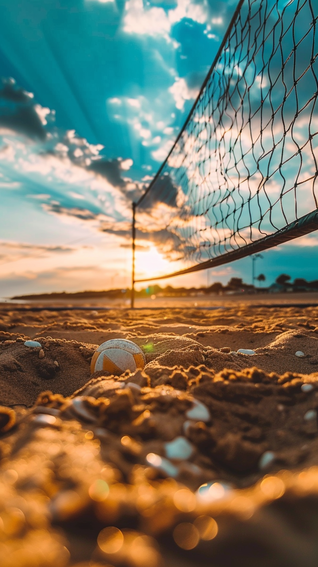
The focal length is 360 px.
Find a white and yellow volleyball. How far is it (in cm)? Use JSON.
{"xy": [117, 357], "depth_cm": 143.2}
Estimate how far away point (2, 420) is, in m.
1.03
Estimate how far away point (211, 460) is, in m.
0.92
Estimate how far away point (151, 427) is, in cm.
95.2
